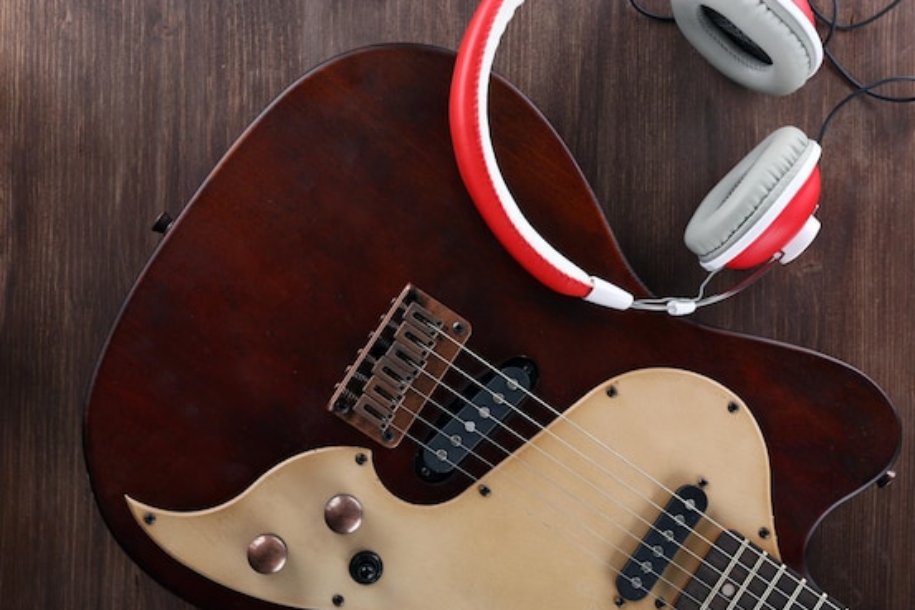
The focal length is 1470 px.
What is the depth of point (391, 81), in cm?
75.2
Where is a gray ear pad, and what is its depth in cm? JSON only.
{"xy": [747, 194], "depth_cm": 74.2}
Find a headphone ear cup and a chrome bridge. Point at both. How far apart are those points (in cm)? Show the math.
Headphone ear cup: at (760, 205), depth ≈ 73.9 cm
Chrome bridge: at (399, 366), depth ≈ 74.9 cm
Offset across the image ≈ 20.0 cm
Depth offset = 74.9 - 73.9 = 1.0 cm
Straight-line distance = √(offset across the image² + depth offset²) = √(20.0² + 1.0²) = 20.0 cm
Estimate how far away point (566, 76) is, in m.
0.860
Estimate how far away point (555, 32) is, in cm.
85.9
